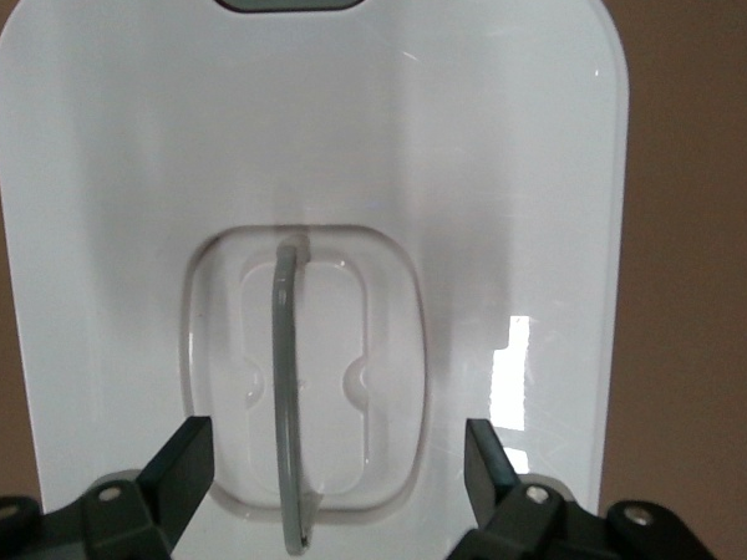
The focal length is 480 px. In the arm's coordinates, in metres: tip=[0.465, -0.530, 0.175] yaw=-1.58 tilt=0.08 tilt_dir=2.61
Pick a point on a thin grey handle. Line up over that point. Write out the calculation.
Thin grey handle: at (294, 249)
Spot straight below the gripper: (345, 412)
Offset right in the picture ≈ -0.015 m
Offset up in the picture ≈ 0.067 m
Picture right, in the arm's axes = (cos(yaw), sin(yaw)) = (cos(-1.58), sin(-1.58)) = (-0.009, -1.000)
Picture up, in the arm's axes = (-sin(yaw), cos(yaw)) = (1.000, -0.009)
Move = offset right × picture right + offset up × picture up = -0.015 × (-0.009, -1.000) + 0.067 × (1.000, -0.009) = (0.067, 0.014) m
New position = tip + move = (0.465, -0.530) + (0.067, 0.014) = (0.532, -0.516) m
Length of the move = √(0.067² + 0.014²) = 0.068 m
Already lined up (within 0.02 m)? 0.068 ≥ 0.02, so no
